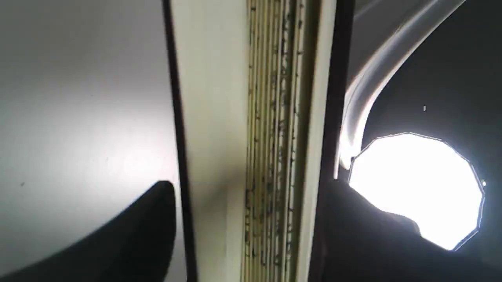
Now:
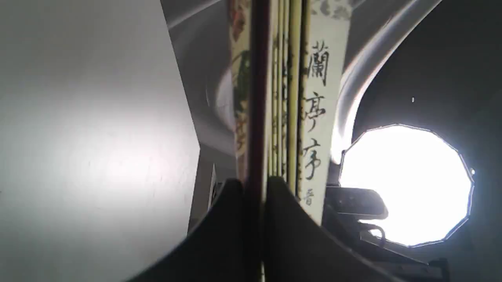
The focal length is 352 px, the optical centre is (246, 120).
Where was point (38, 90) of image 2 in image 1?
[59, 84]
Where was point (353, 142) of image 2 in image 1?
[362, 149]
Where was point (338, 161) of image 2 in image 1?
[347, 167]
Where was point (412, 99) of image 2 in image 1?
[424, 108]
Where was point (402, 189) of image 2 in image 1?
[411, 198]
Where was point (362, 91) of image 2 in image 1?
[374, 96]
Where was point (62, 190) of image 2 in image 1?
[78, 183]
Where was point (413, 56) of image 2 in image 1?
[426, 64]
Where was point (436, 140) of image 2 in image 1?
[447, 149]
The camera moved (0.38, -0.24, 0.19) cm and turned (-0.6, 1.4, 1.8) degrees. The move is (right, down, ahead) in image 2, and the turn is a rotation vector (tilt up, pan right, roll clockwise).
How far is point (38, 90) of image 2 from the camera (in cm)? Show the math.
Same point in image 1: (59, 84)
Lens distortion: small
Corrected for the turn = (59, 84) rotated by (0.6, -1.4, -1.8) degrees = (47, 86)
Parallax in x = 47 - 38 = 9 px, too small to triangulate
Estimated depth ~ 20.7 cm
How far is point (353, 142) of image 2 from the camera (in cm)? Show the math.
Same point in image 1: (362, 149)
Lens distortion: small
Corrected for the turn = (362, 149) rotated by (0.6, -1.4, -1.8) degrees = (353, 142)
Parallax in x = 353 - 353 = 0 px, too small to triangulate
Estimated depth ~ 282.4 cm
